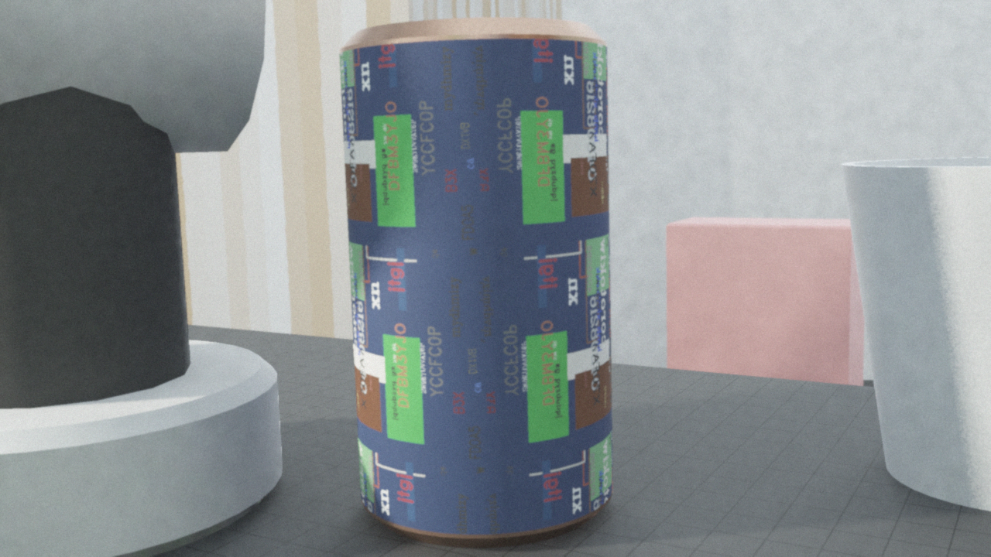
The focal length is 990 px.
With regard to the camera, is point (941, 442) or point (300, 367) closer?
point (941, 442)

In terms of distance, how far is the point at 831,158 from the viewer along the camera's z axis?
11.246 ft

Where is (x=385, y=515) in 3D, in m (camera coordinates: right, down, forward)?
(-0.027, 0.057, 0.240)

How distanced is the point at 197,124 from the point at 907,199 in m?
0.18

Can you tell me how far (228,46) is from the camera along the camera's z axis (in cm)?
24.7

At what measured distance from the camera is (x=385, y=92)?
0.22 metres

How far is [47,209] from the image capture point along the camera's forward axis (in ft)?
0.77

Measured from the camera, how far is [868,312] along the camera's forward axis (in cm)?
27.0

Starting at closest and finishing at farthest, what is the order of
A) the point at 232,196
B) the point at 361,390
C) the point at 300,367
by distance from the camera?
the point at 361,390 → the point at 300,367 → the point at 232,196

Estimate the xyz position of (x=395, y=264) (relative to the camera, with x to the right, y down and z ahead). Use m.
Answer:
(-0.023, -0.003, 0.227)

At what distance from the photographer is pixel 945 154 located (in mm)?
3412

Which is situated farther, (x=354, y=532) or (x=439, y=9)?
(x=439, y=9)

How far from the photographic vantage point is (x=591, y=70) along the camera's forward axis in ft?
0.75

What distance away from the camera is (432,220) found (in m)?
0.22

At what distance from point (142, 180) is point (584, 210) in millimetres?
111

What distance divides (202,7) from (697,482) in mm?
179

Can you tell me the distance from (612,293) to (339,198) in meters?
1.99
